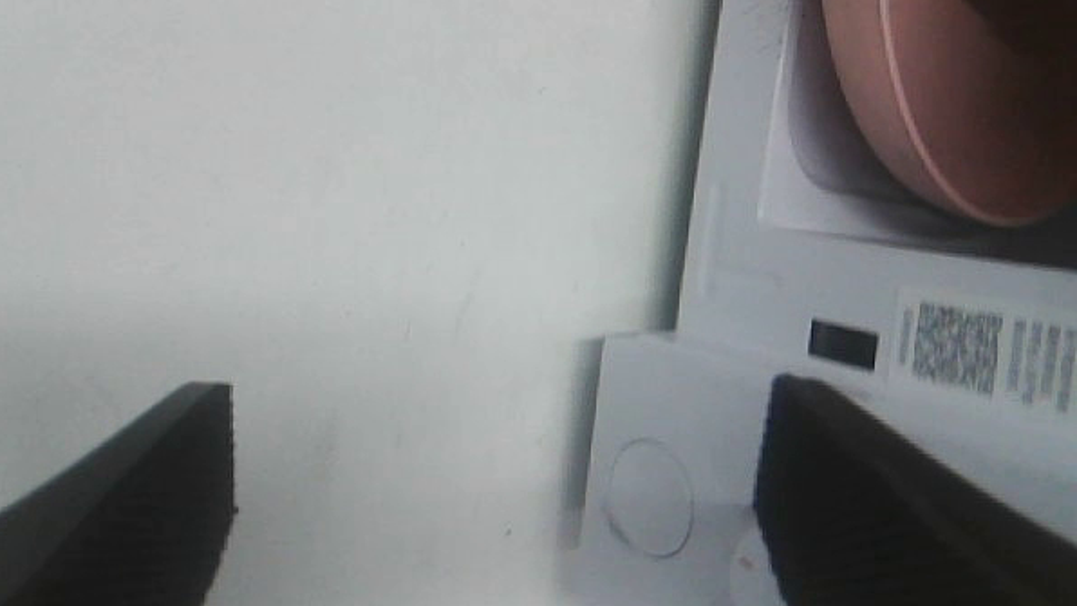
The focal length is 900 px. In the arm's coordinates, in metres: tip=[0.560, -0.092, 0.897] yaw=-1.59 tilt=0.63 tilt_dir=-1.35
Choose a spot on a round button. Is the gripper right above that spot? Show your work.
Round button: pixel (649, 494)
Spot straight below the gripper: (169, 230)
Offset right in the image ≈ 0.128 m
Offset up in the image ≈ -0.094 m
Image right, in the arm's axes = (cos(yaw), sin(yaw)) = (cos(-1.59), sin(-1.59)) = (-0.019, -1.000)
Image up, in the arm's axes = (-sin(yaw), cos(yaw)) = (1.000, -0.019)
Move = offset right · image right + offset up · image up = 0.128 · (-0.019, -1.000) + (-0.094) · (1.000, -0.019) = (-0.096, -0.126) m
New position = tip + move = (0.560, -0.092) + (-0.096, -0.126) = (0.464, -0.218) m
Length of the move = √((-0.096)² + (-0.126)²) = 0.158 m
Lined up (within 0.02 m)? 0.158 ≥ 0.02, so no
